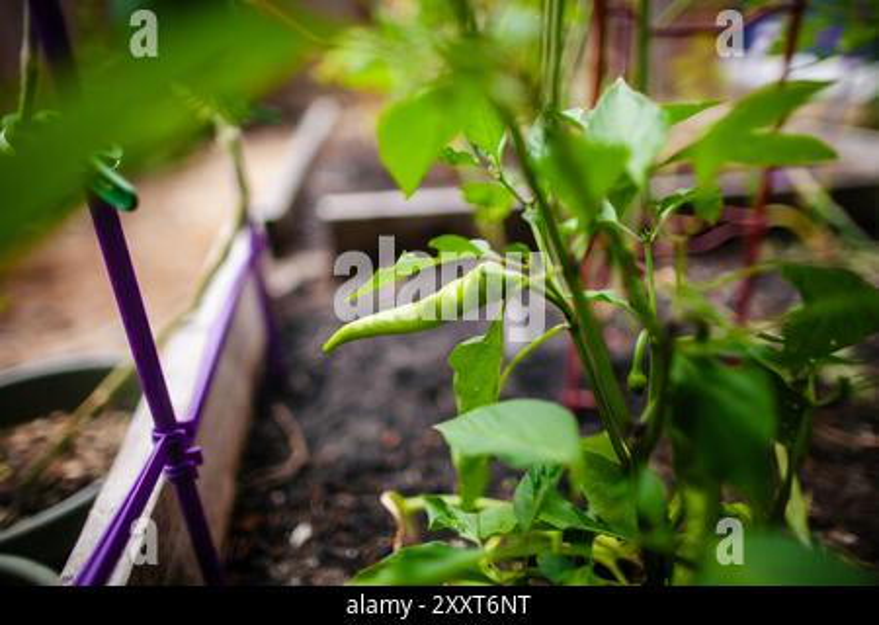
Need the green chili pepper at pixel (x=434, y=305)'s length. 9.5cm.
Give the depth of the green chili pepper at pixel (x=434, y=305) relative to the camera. 32.7cm.
